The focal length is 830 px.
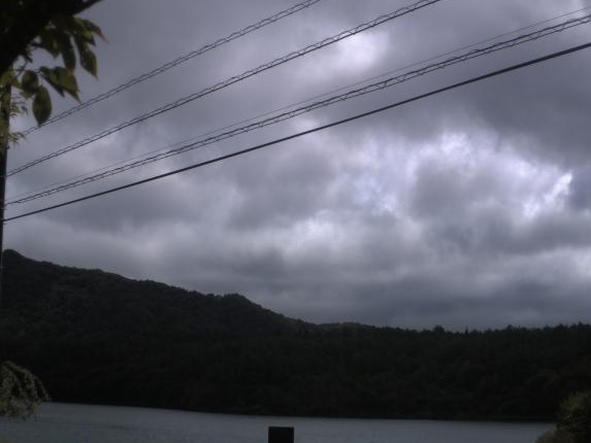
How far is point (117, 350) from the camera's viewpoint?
57116 mm

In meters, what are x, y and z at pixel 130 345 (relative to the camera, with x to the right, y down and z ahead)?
(-12.06, 9.08, 60.74)

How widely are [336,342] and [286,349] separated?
3.86 metres

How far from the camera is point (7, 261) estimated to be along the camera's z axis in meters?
59.1

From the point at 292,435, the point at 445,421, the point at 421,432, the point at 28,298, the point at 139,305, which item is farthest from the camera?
the point at 139,305

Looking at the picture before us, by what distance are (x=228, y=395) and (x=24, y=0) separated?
58.0 meters

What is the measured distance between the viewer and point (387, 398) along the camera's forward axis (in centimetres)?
5311

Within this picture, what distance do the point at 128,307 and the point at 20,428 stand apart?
1052 inches

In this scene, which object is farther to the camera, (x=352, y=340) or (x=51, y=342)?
(x=352, y=340)

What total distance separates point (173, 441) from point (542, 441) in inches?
622

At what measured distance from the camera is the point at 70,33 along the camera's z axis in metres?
4.35

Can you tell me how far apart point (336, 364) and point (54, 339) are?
1896cm

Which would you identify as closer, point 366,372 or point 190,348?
point 366,372

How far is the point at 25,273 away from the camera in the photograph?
5850 centimetres

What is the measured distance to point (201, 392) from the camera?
61602 millimetres

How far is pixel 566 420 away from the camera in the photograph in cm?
1952

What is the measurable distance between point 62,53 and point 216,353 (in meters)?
61.9

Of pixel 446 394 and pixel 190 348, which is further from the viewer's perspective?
pixel 190 348

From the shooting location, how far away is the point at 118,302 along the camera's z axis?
232 feet

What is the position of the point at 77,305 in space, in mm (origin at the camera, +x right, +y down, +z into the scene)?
(-16531, 6387, 63208)

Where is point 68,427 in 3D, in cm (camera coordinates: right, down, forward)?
(-1172, 1063, 4295)

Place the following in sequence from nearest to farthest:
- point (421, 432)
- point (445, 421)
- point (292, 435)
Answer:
point (292, 435)
point (421, 432)
point (445, 421)

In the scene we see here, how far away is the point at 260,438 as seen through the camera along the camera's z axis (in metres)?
38.1
